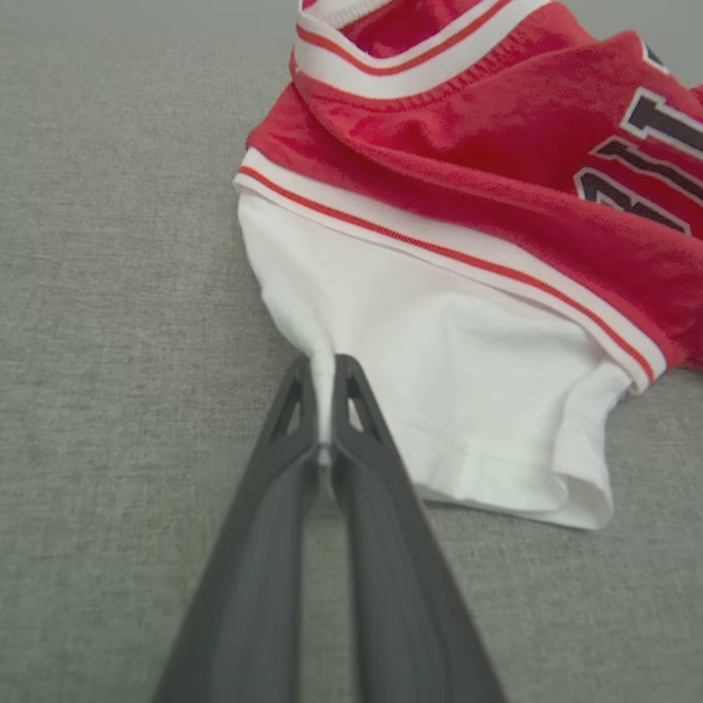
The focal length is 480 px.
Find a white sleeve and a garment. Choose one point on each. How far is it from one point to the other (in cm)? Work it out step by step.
White sleeve: pixel (499, 387), depth ≈ 14.3 cm
Garment: pixel (490, 154), depth ≈ 16.5 cm
Offset across the image ≈ 7.9 cm
Depth offset = 16.5 − 14.3 = 2.2 cm
Straight-line distance = √(offset across the image² + depth offset²) = √(7.9² + 2.2²) = 8.2 cm
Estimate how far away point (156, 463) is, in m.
0.122
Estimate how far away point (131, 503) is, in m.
0.116
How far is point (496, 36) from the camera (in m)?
0.162
